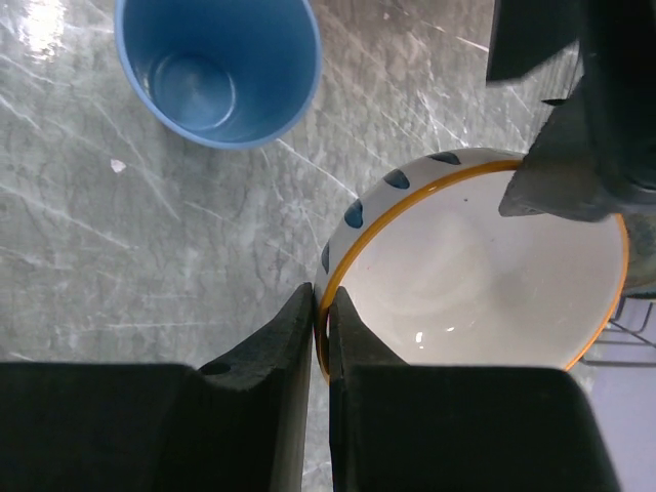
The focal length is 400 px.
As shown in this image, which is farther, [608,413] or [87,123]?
[608,413]

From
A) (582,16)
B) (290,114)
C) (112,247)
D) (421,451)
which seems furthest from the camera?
(112,247)

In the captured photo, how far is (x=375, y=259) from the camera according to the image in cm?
16.1

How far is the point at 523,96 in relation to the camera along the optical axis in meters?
0.416

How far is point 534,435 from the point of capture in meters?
0.030

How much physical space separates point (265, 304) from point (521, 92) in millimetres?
334

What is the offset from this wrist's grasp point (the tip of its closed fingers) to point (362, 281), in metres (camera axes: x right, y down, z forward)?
(0.016, -0.003, 0.014)

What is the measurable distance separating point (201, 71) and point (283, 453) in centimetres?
28.4

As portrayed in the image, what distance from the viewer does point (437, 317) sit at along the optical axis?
0.181 meters

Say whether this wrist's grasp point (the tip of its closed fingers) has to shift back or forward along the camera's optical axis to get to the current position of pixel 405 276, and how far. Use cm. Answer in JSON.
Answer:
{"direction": "forward", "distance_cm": 2.2}

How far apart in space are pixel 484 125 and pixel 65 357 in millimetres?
414

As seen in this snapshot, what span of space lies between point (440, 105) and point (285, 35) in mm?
215

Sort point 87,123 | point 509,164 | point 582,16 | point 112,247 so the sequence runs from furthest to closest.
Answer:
point 112,247
point 87,123
point 509,164
point 582,16

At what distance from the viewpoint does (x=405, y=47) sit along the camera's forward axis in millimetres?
349

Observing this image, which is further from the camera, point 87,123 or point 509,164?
point 87,123

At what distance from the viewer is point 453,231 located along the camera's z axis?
162 mm

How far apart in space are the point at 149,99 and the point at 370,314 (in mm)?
128

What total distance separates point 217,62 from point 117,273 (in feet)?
0.552

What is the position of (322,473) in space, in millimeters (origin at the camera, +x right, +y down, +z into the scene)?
(-13, 228, 399)

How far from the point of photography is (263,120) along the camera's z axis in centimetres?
22.5

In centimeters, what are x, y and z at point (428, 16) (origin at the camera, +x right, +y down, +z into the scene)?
(8.2, -20.0, 35.3)

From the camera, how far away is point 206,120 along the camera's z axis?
0.958 ft

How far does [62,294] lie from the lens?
0.910ft

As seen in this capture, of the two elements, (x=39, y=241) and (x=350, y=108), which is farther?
(x=350, y=108)

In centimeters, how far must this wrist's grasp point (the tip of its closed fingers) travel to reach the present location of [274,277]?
19.7

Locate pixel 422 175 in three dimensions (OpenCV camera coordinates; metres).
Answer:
(0.026, -0.020, 0.120)

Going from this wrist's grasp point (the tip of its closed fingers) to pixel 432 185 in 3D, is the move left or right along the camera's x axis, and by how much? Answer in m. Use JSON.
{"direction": "right", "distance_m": 0.032}
